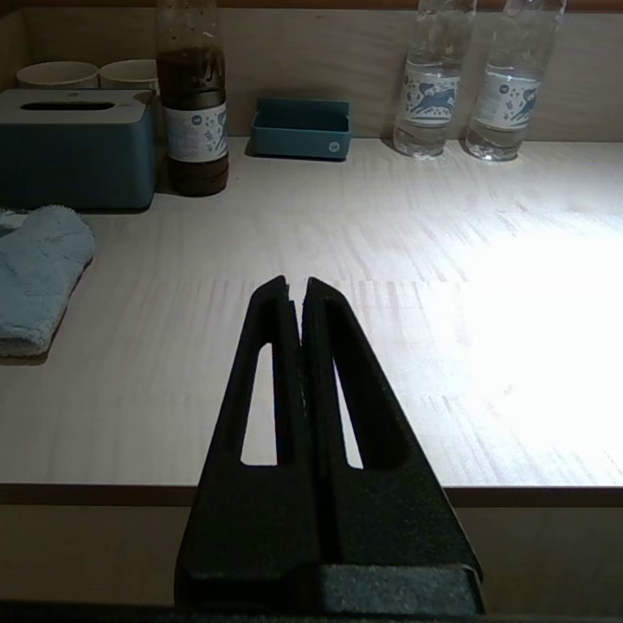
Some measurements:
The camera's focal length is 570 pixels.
Prompt: Compared with 34 millimeters, is the white tag narrower?
Response: Nope.

Prompt: left or right: which way must the white tag shift to be centred horizontally in the frame?
Response: Right.

